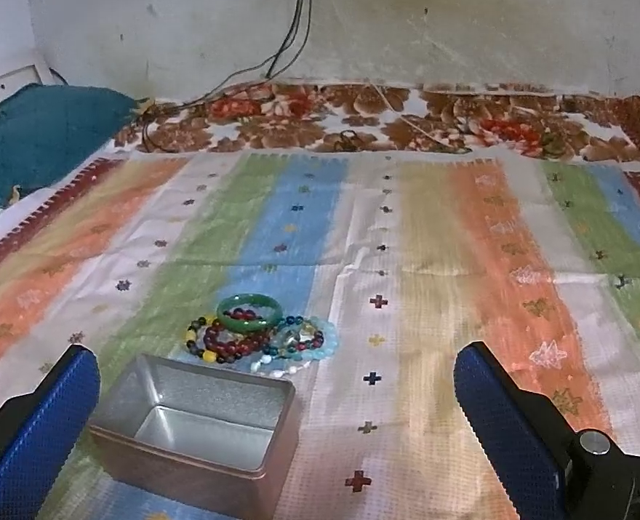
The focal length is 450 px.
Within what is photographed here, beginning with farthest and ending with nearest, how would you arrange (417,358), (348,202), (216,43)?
(216,43) → (348,202) → (417,358)

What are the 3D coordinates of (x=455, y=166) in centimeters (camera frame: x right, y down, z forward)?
(26.7, -17.8, 83.3)

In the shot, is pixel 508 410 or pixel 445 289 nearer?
pixel 508 410

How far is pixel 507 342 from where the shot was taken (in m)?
0.442

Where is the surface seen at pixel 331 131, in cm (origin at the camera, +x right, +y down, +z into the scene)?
(2.8, -29.5, 99.9)

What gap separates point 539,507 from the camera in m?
0.071

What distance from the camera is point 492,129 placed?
0.925m

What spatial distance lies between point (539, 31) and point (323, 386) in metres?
1.044

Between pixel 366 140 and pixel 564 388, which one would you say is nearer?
pixel 564 388

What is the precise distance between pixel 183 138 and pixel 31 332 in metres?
0.685

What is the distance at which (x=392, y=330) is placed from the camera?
18.35 inches

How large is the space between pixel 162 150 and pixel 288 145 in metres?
0.313

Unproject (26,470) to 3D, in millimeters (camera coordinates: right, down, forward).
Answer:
(-58, 44, 69)

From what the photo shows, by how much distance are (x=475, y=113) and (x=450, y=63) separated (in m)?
0.174

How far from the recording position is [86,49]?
3.791ft

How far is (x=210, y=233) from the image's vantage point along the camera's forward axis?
0.664 meters

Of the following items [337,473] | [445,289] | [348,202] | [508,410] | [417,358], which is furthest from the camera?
[348,202]

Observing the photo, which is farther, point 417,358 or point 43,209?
point 43,209

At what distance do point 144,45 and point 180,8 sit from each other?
16.3 centimetres

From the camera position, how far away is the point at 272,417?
0.357m

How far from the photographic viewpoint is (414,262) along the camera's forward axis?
566mm

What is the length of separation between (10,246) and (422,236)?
69.0 cm

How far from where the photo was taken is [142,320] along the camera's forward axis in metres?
0.495
